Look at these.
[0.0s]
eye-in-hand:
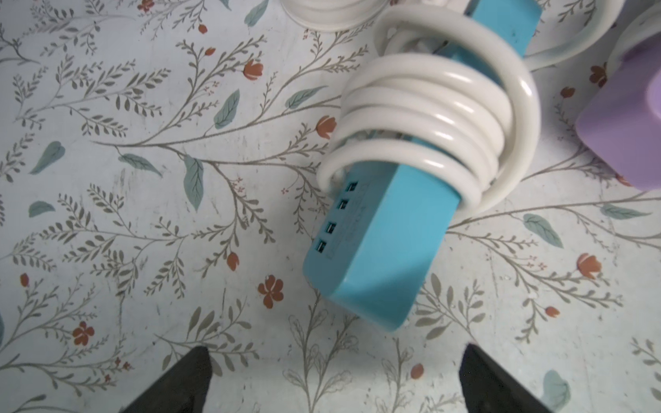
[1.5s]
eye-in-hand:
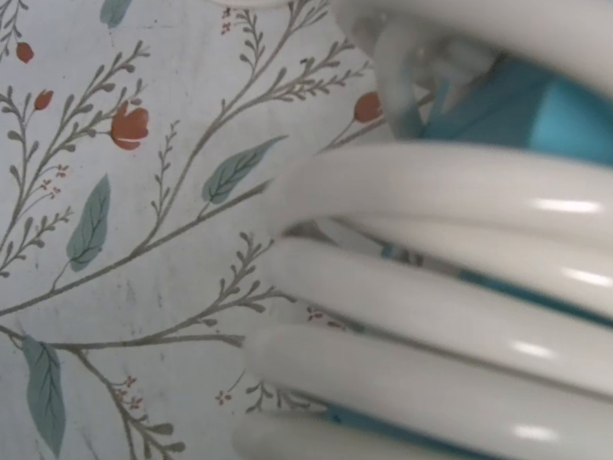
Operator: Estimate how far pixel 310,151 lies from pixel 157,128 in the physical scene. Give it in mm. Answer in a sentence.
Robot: The estimated distance from pixel 310,151 to pixel 157,128 is 55 millimetres.
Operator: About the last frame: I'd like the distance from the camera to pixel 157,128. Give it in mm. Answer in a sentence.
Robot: The camera sees pixel 157,128 at a depth of 164 millimetres.
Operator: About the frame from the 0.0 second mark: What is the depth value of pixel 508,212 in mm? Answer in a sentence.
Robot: Along the camera's viewing axis, pixel 508,212 is 144 millimetres out.
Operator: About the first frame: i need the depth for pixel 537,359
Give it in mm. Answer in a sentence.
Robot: Measured from the camera, pixel 537,359 is 128 millimetres away.
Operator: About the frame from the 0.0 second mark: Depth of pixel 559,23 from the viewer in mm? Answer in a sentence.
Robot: The estimated depth of pixel 559,23 from the camera is 162 millimetres.
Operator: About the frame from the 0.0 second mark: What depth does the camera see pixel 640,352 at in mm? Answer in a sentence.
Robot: The depth of pixel 640,352 is 122 millimetres.
